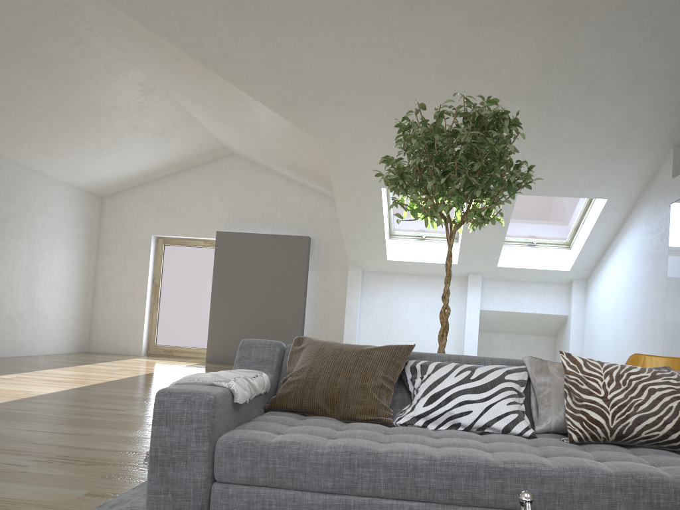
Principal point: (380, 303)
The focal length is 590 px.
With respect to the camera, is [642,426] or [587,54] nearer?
[642,426]

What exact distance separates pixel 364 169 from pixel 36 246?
5.46 m

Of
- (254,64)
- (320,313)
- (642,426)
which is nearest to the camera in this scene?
(642,426)

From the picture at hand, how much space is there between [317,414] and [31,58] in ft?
19.9

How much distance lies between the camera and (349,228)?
26.7 feet

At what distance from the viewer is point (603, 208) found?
715cm

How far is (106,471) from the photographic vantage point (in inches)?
112

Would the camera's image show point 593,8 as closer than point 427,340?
Yes

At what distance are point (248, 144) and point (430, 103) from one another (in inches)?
155

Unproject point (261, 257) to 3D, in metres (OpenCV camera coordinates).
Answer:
(-2.02, -0.79, 9.98)

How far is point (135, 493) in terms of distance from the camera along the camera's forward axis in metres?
2.52

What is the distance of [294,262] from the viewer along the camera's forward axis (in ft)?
32.6

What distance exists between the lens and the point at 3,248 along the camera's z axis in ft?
27.0

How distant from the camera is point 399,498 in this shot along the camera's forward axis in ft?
5.93

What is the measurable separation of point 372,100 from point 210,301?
17.7ft

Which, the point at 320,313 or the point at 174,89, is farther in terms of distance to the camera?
the point at 320,313

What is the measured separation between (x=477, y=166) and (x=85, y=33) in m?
5.33

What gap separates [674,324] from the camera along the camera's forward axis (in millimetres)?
5721

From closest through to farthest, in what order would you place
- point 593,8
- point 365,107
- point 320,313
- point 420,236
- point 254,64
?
1. point 593,8
2. point 254,64
3. point 365,107
4. point 420,236
5. point 320,313

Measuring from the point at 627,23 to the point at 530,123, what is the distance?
1.33 m

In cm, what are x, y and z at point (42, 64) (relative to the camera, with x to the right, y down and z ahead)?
(-370, -261, 643)

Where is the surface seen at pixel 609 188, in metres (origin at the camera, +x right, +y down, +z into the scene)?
(2.64, -1.32, 6.78)

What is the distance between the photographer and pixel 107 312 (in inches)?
413
